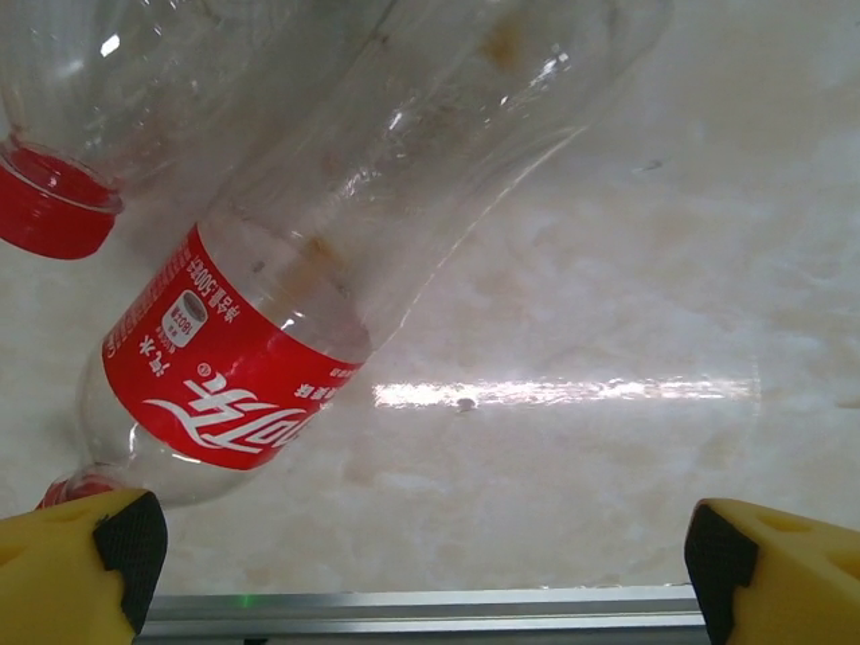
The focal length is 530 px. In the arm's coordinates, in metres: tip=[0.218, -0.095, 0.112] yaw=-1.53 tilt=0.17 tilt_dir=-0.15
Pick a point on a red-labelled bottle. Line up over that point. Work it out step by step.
Red-labelled bottle: at (229, 370)
Spot straight below the gripper: (415, 341)
Offset right in the image ~ -0.047 m
Offset up in the image ~ 0.012 m (measured parallel to the ground, though from here the point appears below the landing spot)
Image right, in the arm's axes = (cos(yaw), sin(yaw)) = (cos(-1.53), sin(-1.53)) = (0.041, -0.999)
Image up, in the arm's axes = (-sin(yaw), cos(yaw)) = (0.999, 0.041)
Move = offset right * image right + offset up * image up = -0.047 * (0.041, -0.999) + 0.012 * (0.999, 0.041) = (0.010, 0.047) m
New position = tip + move = (0.218, -0.095) + (0.010, 0.047) = (0.228, -0.048) m
Distance to move = sqrt(0.010**2 + 0.047**2) = 0.048 m
Already lined up (within 0.02 m)? 0.048 >= 0.02, so no
